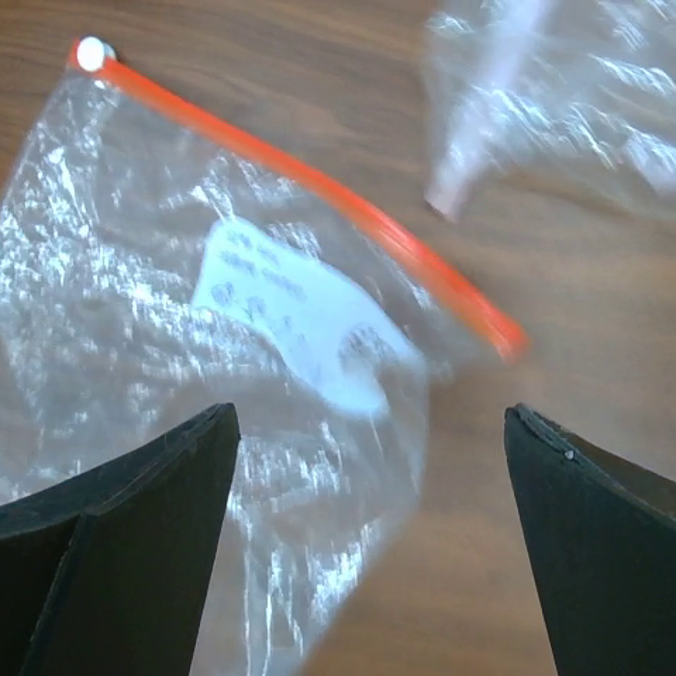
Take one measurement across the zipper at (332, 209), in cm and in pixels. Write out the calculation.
Physical span ≈ 26.6 cm
Endpoints: (80, 41), (526, 340)
Apparent span = √((526 - 80)² + (340 - 41)²) = 537 px
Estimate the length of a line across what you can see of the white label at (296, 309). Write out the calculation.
Physical span ≈ 10.6 cm
Endpoints: (206, 245), (376, 367)
Apparent span = √((376 - 206)² + (367 - 245)²) = 209 px
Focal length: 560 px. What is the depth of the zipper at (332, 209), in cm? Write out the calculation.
Depth = focal length × physical span / apparent span = 560 × 26.6 / 537 = 27.7 cm
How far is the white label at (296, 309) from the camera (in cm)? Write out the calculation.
Depth = focal length × physical span / apparent span = 560 × 10.6 / 209 = 28.4 cm
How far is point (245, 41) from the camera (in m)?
0.266
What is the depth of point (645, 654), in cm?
7.4
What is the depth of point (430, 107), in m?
0.259
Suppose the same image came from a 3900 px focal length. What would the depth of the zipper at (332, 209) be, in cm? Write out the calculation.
Depth = focal length × physical span / apparent span = 3900 × 26.6 / 537 = 193.2 cm
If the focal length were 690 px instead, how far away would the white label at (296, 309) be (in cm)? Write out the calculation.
Depth = focal length × physical span / apparent span = 690 × 10.6 / 209 = 35.0 cm
